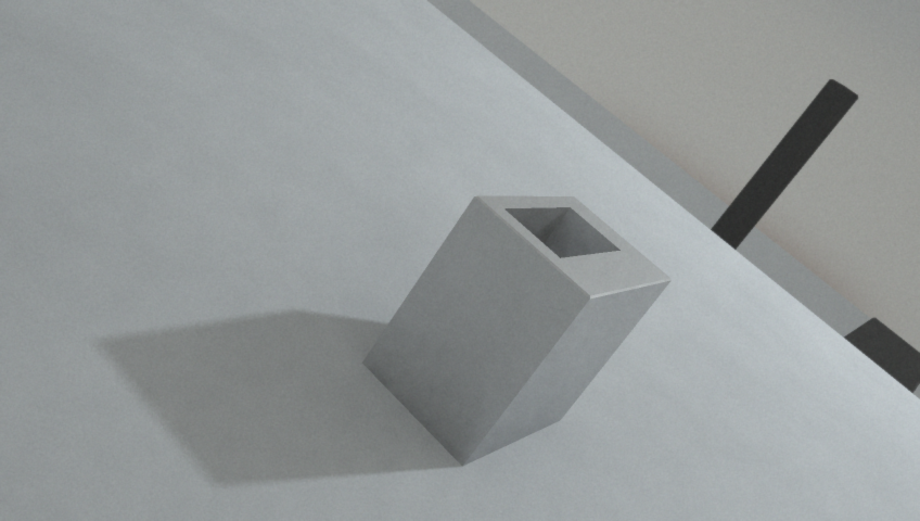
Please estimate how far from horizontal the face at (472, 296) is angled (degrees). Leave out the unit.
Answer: 90
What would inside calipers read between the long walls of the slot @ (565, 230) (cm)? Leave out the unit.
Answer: 2.0
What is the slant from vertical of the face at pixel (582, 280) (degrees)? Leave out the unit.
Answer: 89
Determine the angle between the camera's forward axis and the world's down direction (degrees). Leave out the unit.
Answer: 69
